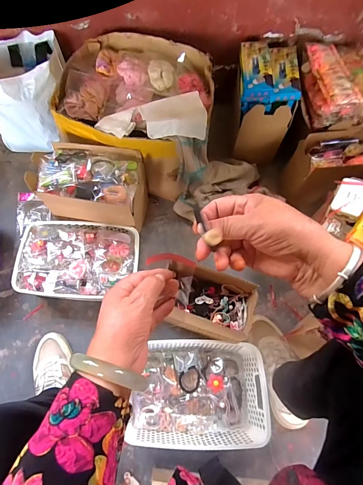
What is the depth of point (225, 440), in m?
0.606
